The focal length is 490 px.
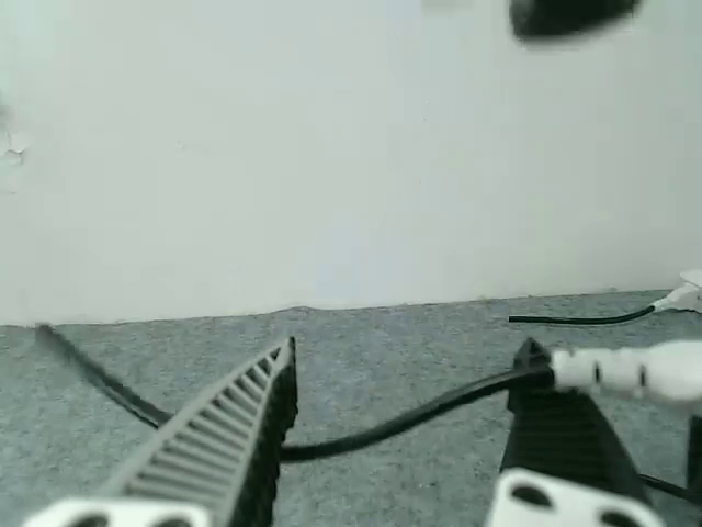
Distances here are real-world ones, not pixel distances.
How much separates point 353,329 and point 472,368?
0.12m

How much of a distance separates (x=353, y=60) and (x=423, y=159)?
10.3 cm

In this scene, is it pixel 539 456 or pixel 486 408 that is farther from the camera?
pixel 486 408

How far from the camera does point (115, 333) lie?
498 mm

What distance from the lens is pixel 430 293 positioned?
19.46 inches

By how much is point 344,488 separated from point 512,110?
32.4 cm

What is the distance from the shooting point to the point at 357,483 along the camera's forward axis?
0.30m

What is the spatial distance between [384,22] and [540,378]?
0.36m

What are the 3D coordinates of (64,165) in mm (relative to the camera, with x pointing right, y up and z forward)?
(-260, 90, 454)

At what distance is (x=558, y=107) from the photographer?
16.53 inches

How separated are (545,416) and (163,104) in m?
0.42

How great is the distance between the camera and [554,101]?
0.42 metres

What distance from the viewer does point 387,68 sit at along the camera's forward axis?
412 mm

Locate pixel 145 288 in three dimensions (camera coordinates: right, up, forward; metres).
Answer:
(-0.206, -0.025, 0.503)

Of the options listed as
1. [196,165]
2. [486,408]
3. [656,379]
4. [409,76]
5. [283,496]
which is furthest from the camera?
[196,165]

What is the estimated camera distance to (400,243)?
18.68 inches

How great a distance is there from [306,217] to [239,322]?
12.7 cm

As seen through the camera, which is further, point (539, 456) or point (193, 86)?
point (193, 86)

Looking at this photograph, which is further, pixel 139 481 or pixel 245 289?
pixel 245 289

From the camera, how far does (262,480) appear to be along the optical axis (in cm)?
9.1

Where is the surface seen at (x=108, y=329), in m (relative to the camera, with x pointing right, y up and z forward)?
(-0.245, -0.067, 0.506)

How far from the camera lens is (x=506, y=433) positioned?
1.086 ft

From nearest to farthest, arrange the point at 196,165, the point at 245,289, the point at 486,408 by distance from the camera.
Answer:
the point at 486,408 → the point at 196,165 → the point at 245,289
